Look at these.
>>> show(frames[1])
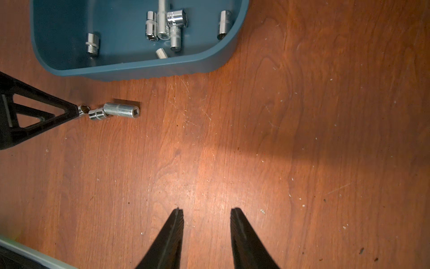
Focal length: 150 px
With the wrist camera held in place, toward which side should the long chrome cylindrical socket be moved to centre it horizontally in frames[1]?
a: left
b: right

b

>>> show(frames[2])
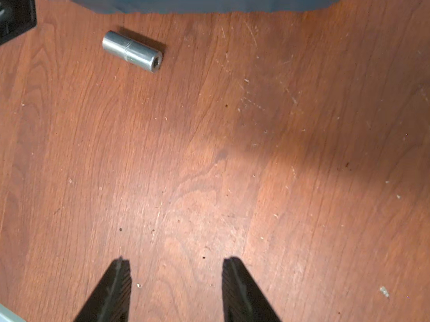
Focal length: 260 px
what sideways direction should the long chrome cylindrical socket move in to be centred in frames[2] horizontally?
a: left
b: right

b

